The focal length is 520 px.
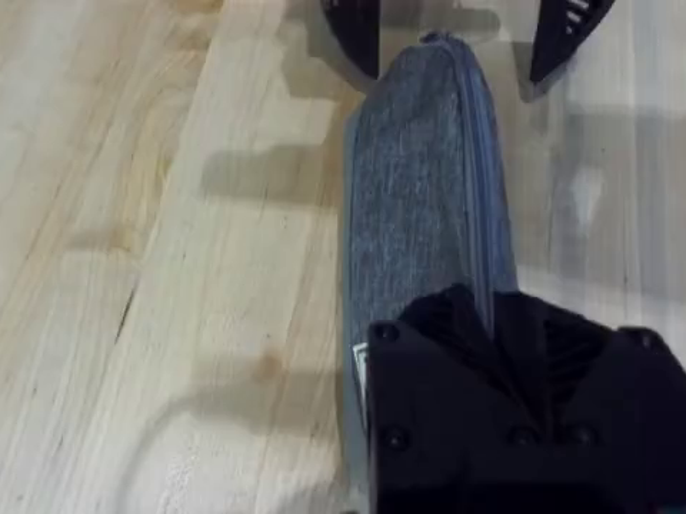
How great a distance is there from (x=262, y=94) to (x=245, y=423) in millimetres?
202

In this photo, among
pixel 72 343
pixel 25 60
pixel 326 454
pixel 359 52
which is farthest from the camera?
pixel 25 60

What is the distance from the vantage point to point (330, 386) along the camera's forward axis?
0.895 feet

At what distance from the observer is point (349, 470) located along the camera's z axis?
0.259m

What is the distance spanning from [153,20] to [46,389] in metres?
0.246

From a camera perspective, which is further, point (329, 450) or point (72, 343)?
point (72, 343)

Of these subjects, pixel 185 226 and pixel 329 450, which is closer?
pixel 329 450

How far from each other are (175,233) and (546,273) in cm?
21.4

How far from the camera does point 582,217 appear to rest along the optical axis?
30.5cm

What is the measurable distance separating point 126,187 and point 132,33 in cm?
11.7

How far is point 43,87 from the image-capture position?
0.341 metres

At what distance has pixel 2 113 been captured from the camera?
334 millimetres

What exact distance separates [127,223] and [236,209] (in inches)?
2.48

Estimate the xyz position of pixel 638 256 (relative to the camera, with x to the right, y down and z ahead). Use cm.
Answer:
(17.0, 0.0, 29.6)

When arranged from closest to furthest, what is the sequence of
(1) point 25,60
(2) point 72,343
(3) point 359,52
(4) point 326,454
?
(4) point 326,454 → (2) point 72,343 → (3) point 359,52 → (1) point 25,60

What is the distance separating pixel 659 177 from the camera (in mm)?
314

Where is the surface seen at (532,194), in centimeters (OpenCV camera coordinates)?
(11.4, -3.7, 31.0)

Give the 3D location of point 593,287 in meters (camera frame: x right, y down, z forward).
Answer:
(0.142, 0.017, 0.290)

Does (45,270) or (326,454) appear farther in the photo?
(45,270)

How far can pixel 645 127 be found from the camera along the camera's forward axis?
326 mm

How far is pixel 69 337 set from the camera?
28.3 centimetres

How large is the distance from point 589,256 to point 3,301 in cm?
33.0

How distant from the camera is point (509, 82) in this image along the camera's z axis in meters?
0.339
